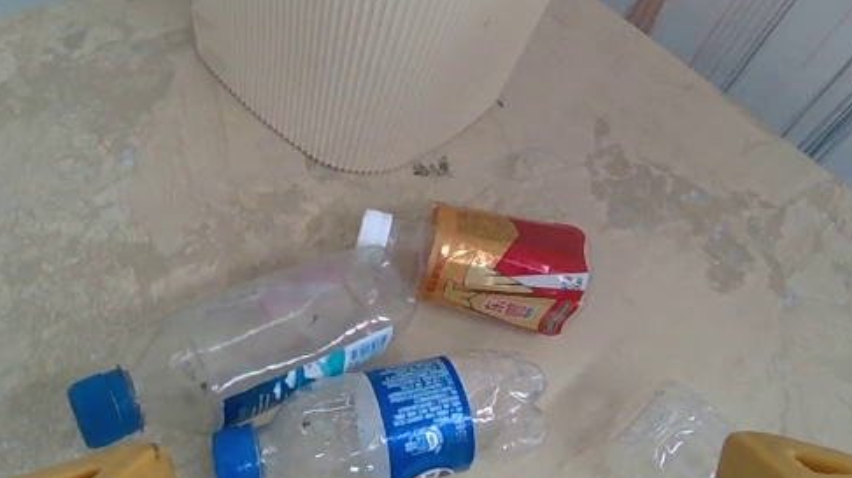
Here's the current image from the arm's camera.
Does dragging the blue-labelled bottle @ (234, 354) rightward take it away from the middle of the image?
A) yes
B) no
B
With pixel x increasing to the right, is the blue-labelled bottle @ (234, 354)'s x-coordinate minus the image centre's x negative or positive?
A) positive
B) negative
B
